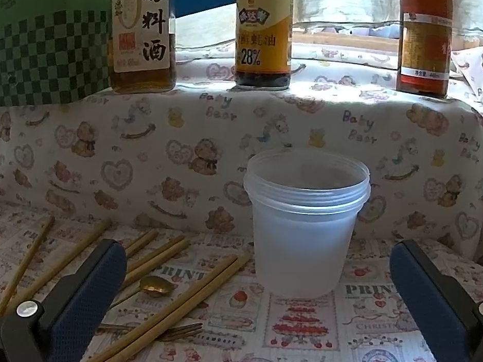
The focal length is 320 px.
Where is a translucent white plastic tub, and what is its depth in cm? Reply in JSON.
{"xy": [306, 220], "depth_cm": 20.5}
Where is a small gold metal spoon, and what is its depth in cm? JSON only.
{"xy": [155, 285], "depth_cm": 23.6}
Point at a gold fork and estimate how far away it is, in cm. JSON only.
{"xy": [177, 331], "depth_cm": 19.4}
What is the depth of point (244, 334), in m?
0.200
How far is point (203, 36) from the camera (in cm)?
34.1
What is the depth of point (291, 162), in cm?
28.9
